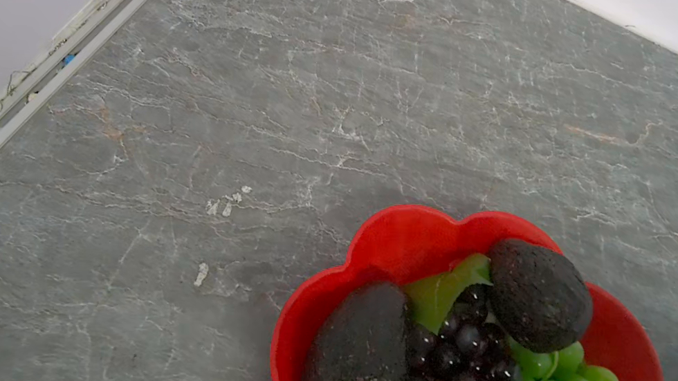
(1) If the image centre were the origin and the x-axis pointed left, would the dark avocado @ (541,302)'s x value be positive or negative?
Solution: negative
(2) If this photo were printed as a transparency, would the dark avocado appear on the left or right when viewed face-up?
Solution: right
